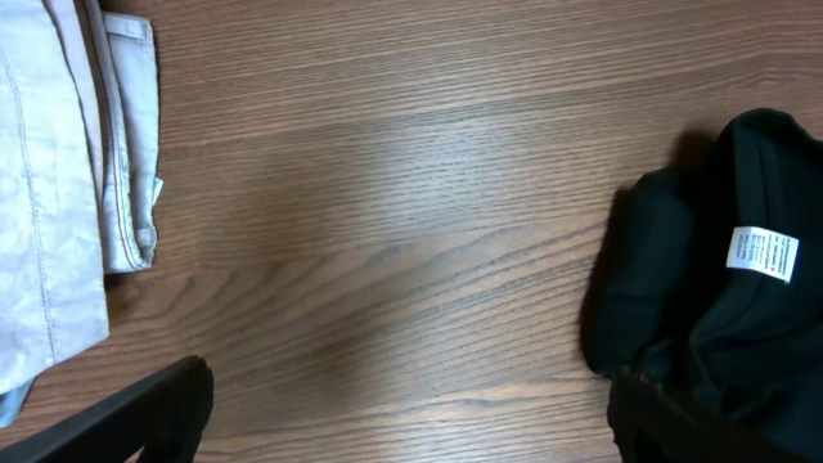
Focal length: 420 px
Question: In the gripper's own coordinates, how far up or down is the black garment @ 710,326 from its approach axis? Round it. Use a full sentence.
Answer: In the tool frame, the vertical correction needed to align with the black garment @ 710,326 is 0.09 meters down.

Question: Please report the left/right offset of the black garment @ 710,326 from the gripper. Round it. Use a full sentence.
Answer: To be in line with the black garment @ 710,326, the fingertips should slide 0.18 meters right.

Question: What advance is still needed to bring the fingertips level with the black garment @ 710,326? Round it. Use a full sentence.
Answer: The gripper's remaining advance to be level with the black garment @ 710,326 is 0.13 meters.

